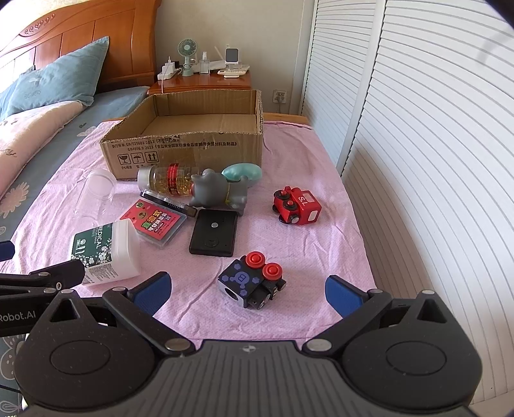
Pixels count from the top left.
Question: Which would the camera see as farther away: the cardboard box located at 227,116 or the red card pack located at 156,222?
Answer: cardboard box

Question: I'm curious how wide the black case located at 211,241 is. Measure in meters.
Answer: 0.050

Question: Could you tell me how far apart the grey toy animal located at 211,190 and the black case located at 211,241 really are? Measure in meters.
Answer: 0.061

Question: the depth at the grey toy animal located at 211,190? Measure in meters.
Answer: 0.283

